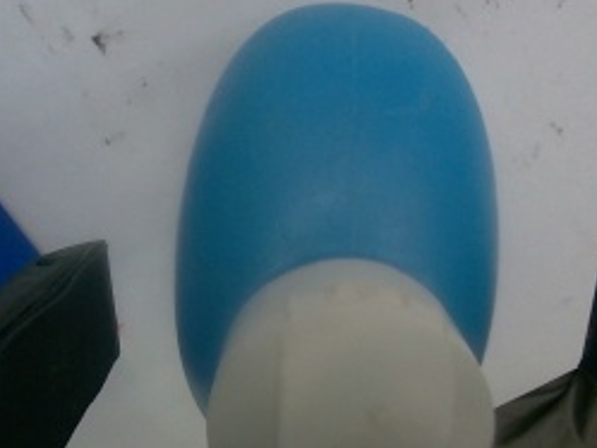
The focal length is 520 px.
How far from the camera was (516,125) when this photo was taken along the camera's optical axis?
23.3 cm

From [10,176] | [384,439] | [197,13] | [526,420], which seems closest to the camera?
[384,439]

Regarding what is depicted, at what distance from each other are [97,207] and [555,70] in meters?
0.21

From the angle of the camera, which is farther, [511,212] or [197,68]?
[511,212]

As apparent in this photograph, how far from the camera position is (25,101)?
0.23 metres

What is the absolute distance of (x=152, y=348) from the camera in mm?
266

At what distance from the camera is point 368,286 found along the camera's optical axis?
63 millimetres

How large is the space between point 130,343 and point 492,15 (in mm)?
229

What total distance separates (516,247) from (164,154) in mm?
172

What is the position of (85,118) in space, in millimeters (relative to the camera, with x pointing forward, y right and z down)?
(231, -95, -47)

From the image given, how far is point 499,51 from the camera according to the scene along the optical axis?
224 millimetres

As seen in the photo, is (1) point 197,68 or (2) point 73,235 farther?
(2) point 73,235

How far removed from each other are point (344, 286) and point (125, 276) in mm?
212

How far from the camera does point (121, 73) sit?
0.740ft

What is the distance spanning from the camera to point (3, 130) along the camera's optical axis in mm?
233

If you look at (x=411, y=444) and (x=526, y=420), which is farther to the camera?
(x=526, y=420)

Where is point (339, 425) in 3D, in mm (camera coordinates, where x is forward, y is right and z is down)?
(56, 4, 22)

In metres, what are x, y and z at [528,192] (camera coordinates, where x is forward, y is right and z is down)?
(0.243, 0.107, -0.014)

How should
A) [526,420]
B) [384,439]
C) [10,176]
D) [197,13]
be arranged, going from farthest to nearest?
1. [526,420]
2. [10,176]
3. [197,13]
4. [384,439]

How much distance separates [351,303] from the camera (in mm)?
61

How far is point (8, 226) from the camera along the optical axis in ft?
0.78

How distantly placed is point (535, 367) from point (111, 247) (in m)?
0.22

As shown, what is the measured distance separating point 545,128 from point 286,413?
219mm
